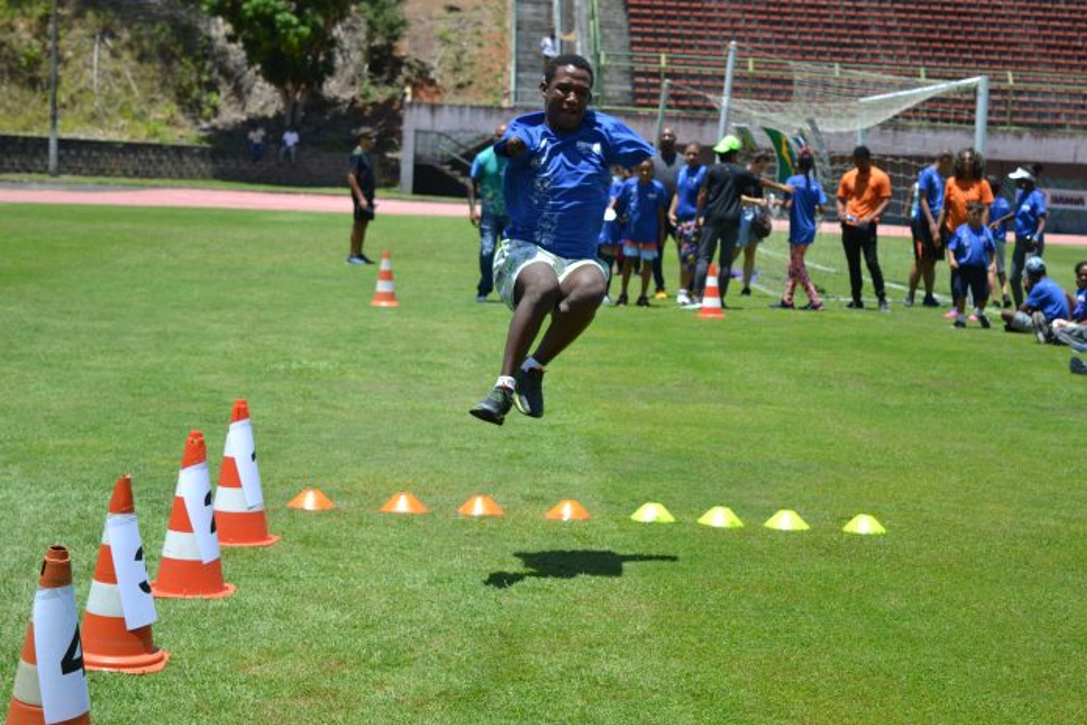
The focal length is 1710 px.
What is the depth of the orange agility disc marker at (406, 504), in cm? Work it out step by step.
Edge pixels: (380, 508), (426, 509)
True span across the line of sight: about 23.2 cm
Span in pixels = sqrt((426 - 380)^2 + (509 - 508)^2) = 46 px
Distance from the camera = focal length * true span / span in pixels = 1710 * 23.2 / 46 = 862.4 cm
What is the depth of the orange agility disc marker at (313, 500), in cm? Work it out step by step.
Edge pixels: (287, 505), (334, 505)
True span across the line of sight: about 23.6 cm
Span in pixels = 334 - 287 = 47 px
Distance from the camera = focal length * true span / span in pixels = 1710 * 23.6 / 47 = 858.6 cm
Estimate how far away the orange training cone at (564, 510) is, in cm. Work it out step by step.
Edge pixels: (545, 514), (589, 514)
True span across the line of sight: about 22.2 cm
Span in pixels = 589 - 545 = 44 px
Distance from the camera = focal length * true span / span in pixels = 1710 * 22.2 / 44 = 862.8 cm
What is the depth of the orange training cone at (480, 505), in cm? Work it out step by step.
Edge pixels: (458, 511), (503, 511)
True span across the line of sight: about 22.9 cm
Span in pixels = 503 - 458 = 45 px
Distance from the camera = focal length * true span / span in pixels = 1710 * 22.9 / 45 = 870.2 cm
